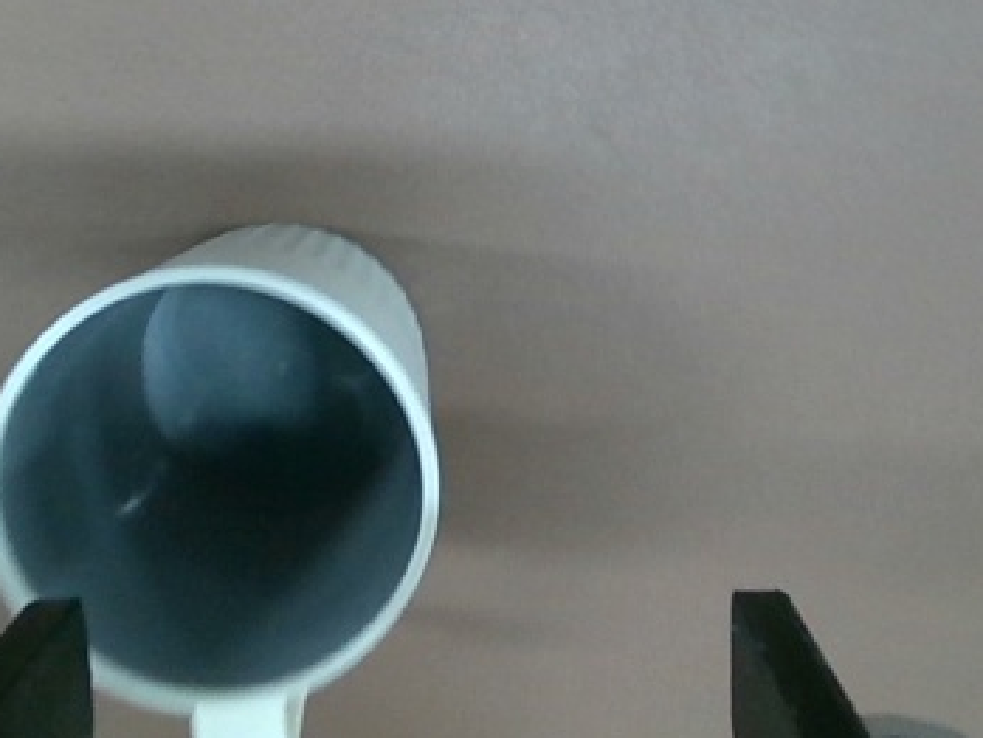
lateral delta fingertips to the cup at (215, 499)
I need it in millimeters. left by 56
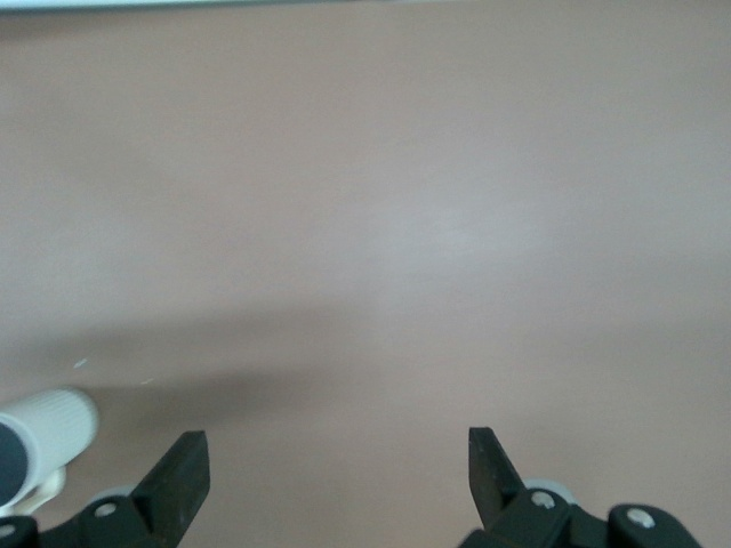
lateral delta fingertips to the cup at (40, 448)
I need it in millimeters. left by 278
